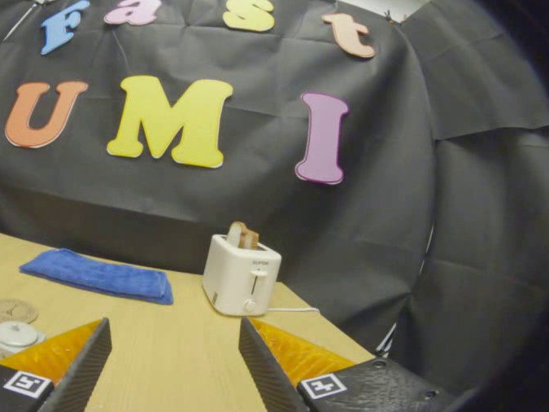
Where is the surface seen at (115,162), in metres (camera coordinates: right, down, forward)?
(-0.444, -0.146, 0.636)

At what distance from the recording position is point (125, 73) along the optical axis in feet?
2.140

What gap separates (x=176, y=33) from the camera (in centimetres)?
69.6

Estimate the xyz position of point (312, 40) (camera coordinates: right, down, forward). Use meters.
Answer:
(0.204, -0.658, 0.779)

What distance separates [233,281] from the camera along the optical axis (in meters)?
0.502

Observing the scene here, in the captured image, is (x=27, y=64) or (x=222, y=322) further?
(x=27, y=64)

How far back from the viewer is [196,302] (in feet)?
1.769

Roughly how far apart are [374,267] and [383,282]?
6.5 cm

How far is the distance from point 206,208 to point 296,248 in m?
0.293

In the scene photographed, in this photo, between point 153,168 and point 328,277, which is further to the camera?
point 328,277

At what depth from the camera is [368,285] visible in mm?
752

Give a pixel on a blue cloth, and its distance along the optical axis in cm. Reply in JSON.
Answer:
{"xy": [96, 275], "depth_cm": 47.9}

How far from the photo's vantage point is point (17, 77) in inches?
20.67

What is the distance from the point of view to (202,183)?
695 millimetres

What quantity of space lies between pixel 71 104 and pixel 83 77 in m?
0.128

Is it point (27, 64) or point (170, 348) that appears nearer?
point (170, 348)

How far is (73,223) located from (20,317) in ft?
1.466

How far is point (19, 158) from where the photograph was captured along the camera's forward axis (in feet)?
1.744

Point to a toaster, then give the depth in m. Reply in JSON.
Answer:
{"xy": [241, 275], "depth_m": 0.502}

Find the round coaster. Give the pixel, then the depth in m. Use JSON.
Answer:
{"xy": [11, 310], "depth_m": 0.229}
